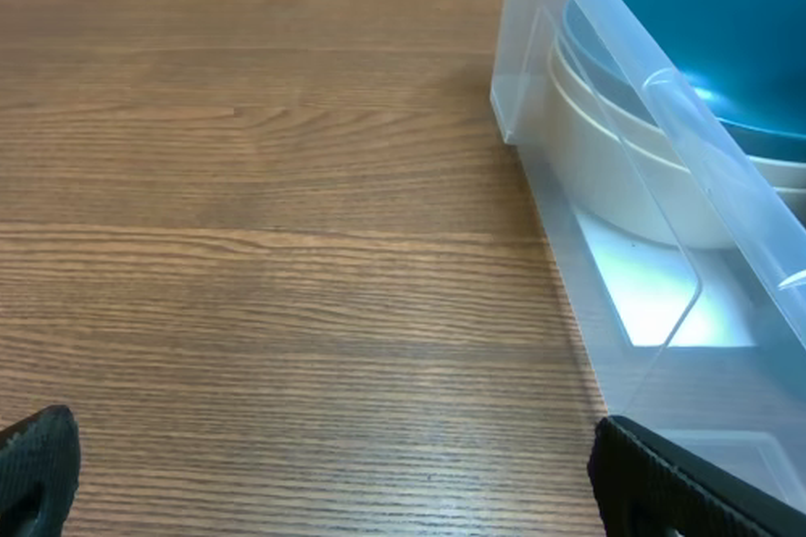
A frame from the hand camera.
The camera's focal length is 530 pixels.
How far does the container located at x=714, y=326 lie from the point of view of this shot? No need to be exact. Answer in a sentence.
The container located at x=714, y=326 sits about 26 centimetres away.

Before grasping the bowl located at x=753, y=37, what lateral and vertical alignment move is needed? No need to be exact. Answer in a sentence.
Translate 25 centimetres to the right and 5 centimetres up.

Where's the container located at x=714, y=326 relative to the claw, left or right? Answer in a sentence.
I'm going with right.

